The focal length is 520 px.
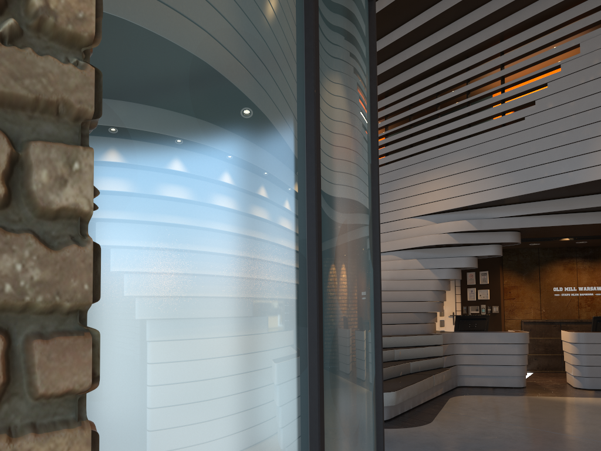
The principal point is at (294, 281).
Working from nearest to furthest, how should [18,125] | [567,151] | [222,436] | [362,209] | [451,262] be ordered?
[18,125] → [222,436] → [362,209] → [567,151] → [451,262]

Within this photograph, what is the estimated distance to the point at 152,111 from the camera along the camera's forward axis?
860 mm

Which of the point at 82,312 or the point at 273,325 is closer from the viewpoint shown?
the point at 82,312

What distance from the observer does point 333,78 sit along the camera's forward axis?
1.30 metres

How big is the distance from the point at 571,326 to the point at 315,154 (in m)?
10.8

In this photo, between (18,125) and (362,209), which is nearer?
(18,125)

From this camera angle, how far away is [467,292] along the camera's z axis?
37.1ft

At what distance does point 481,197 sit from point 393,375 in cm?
297

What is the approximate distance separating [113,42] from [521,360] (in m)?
8.83

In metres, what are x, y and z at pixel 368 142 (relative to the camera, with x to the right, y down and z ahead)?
(0.24, -0.45, 1.67)

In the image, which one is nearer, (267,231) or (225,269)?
(225,269)

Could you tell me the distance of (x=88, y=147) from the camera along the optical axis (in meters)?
0.50

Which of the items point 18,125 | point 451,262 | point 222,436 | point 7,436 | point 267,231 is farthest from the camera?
point 451,262

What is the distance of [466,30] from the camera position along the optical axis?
764cm

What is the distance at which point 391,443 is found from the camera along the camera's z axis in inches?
201

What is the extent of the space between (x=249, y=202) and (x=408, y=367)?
686 centimetres

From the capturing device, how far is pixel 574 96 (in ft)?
21.7

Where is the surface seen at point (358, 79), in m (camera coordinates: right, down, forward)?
(0.19, -0.59, 1.50)

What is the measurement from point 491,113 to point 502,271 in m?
4.10

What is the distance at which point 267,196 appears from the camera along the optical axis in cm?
104

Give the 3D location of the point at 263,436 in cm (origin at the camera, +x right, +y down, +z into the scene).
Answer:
(-6, 30, 101)

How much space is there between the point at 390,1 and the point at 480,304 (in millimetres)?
6298

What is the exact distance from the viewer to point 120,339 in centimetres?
80
